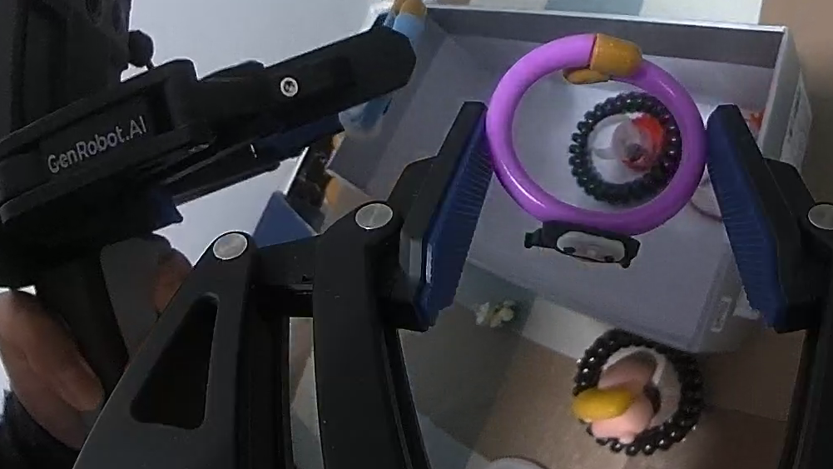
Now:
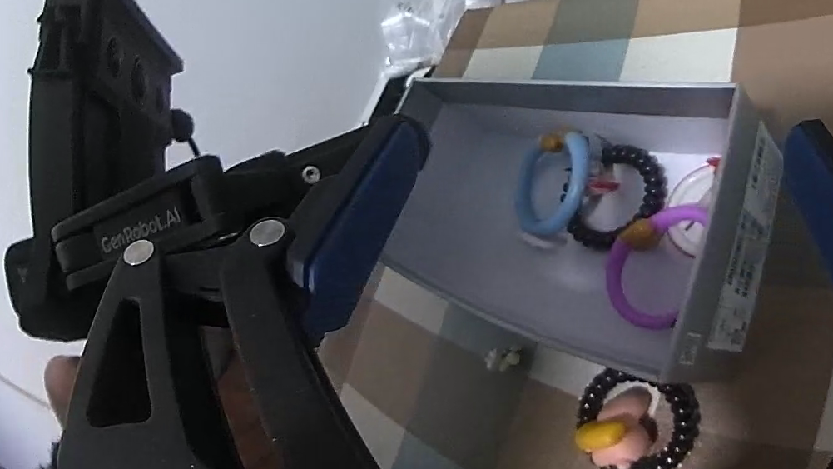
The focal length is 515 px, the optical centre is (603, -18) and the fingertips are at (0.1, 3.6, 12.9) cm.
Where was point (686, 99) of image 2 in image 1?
[727, 40]
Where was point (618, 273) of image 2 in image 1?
[634, 228]
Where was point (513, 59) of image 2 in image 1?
out of view
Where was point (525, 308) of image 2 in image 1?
[529, 260]
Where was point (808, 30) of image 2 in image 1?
out of view
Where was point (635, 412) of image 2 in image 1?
[639, 381]
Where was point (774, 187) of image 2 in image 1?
[804, 143]
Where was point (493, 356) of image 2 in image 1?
[485, 310]
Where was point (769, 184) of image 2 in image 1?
[802, 140]
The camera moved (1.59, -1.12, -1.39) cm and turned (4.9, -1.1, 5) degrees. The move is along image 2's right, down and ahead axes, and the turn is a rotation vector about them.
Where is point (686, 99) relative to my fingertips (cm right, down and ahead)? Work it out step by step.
Same point in image 1: (727, 40)
Lens distortion: small
With the camera's turn undone = (727, 40) rotated by (-4.9, 1.1, -5) degrees = (746, 74)
Parallax in x = 746 - 686 = 60 px
Pixels from centre = 746 - 603 = 143 px
Depth = (focal length * move right - pixels from centre * move ahead) / parallax = (515 * 1.59 - 143 * (-1.39)) / 60 = (818.85 - (-198.77)) / 60 = 1017.62 / 60 = 17.0 cm
Right of the camera ~ 2.8 cm
Down from the camera ~ 4.0 cm
Offset = (right, down, depth) - fingertips = (2.8, 4.0, 17.0) - (0.1, 3.6, 12.9) = (2.7, 0.4, 4.1) cm
If I closed now, would that point be between the fingertips? no
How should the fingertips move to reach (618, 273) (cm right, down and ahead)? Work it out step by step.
Same point in image 1: (634, 228)
Lens distortion: significant, but it mostly cancels in the depth
With the camera's turn undone = (634, 228) rotated by (-4.9, 1.1, -5) degrees = (670, 281)
Parallax in x = 670 - 618 = 52 px
Pixels from centre = 670 - 603 = 67 px
Depth = (focal length * move right - pixels from centre * move ahead) / parallax = (515 * 1.59 - 67 * (-1.39)) / 52 = (818.85 - (-93.13)) / 52 = 911.98 / 52 = 17.5 cm
Right of the camera ~ 0.6 cm
Down from the camera ~ 11.2 cm
Offset = (right, down, depth) - fingertips = (0.6, 11.2, 17.5) - (0.1, 3.6, 12.9) = (0.5, 7.6, 4.6) cm
If I closed now, would that point be between the fingertips? no
